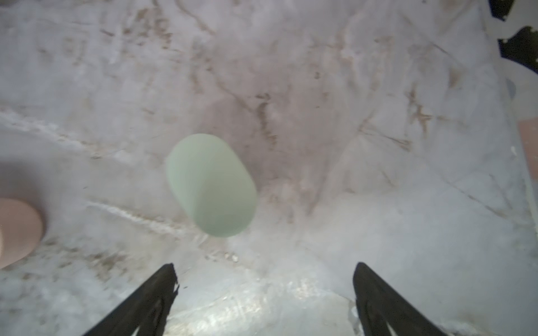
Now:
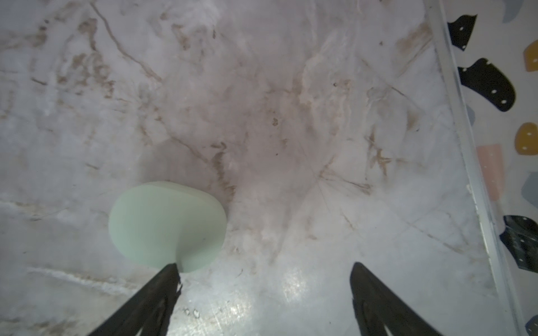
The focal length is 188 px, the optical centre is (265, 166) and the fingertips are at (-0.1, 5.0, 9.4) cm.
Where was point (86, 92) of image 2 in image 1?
[147, 43]
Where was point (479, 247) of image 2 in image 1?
[524, 213]
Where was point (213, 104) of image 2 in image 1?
[260, 56]
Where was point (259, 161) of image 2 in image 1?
[301, 113]
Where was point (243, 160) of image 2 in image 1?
[285, 111]
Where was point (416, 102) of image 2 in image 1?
[458, 59]
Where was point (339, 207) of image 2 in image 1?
[377, 162]
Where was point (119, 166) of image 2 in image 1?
[171, 112]
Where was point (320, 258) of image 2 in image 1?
[357, 212]
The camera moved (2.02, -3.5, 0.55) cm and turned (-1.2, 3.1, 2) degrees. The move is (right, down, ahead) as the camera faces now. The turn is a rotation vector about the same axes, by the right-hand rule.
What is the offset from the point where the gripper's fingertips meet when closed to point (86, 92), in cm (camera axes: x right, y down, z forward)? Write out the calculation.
In image 1: (147, 43)
Lens distortion: small
With the camera's turn undone = (147, 43) rotated by (1.2, -3.1, -2) degrees = (126, 37)
Parallax in y = 37 − 92 = -55 px
Pixels from centre = 37 − 166 = -129 px
Depth = (focal length × move down − pixels from centre × move ahead) ÷ parallax = (188 × (-3.5) − (-129) × 0.55) ÷ (-55) = (-658 − (-70.95)) ÷ (-55) = -587.05 ÷ (-55) = 10.7 cm
Right of the camera ≈ -10.2 cm
Down from the camera ≈ -3.9 cm
Offset = (right, down, depth) − fingertips = (-10.2, -3.9, 10.7) − (-0.1, 5.0, 9.4) = (-10.1, -8.9, 1.3) cm
Would closing now pinch that exact spot? no
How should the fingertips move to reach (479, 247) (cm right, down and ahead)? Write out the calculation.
In image 1: (524, 213)
Lens distortion: small
With the camera's turn undone = (524, 213) rotated by (1.2, -3.1, -2) degrees = (497, 198)
Parallax in y = 198 − 247 = -49 px
Pixels from centre = 198 − 166 = 32 px
Depth = (focal length × move down − pixels from centre × move ahead) ÷ parallax = (188 × (-3.5) − 32 × 0.55) ÷ (-49) = (-658 − 17.6) ÷ (-49) = -675.6 ÷ (-49) = 13.8 cm
Right of the camera ≈ 15.8 cm
Down from the camera ≈ 5.6 cm
Offset = (right, down, depth) − fingertips = (15.8, 5.6, 13.8) − (-0.1, 5.0, 9.4) = (15.9, 0.6, 4.4) cm
Would closing now pinch that exact spot? no
